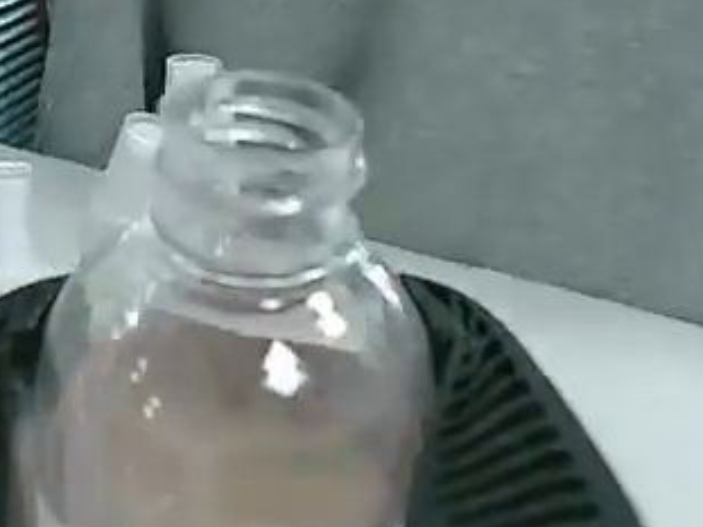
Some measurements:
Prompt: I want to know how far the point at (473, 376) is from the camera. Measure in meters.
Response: Approx. 0.110 meters.

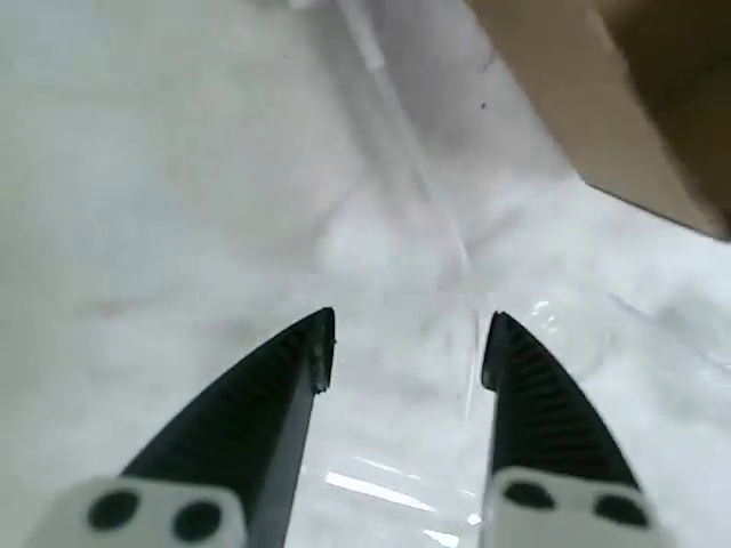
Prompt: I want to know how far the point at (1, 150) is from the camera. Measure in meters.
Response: Approx. 0.131 meters.

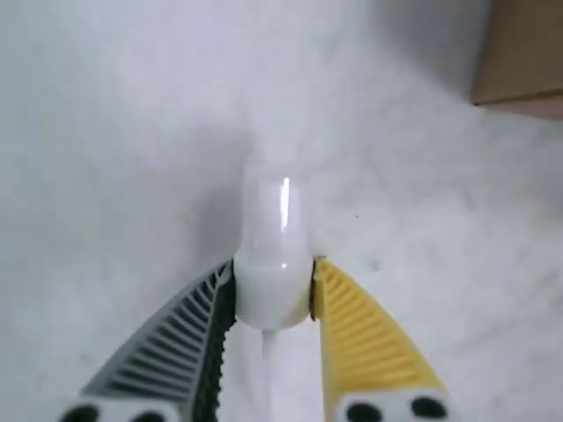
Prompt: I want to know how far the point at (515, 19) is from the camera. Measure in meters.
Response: Approx. 0.111 meters.

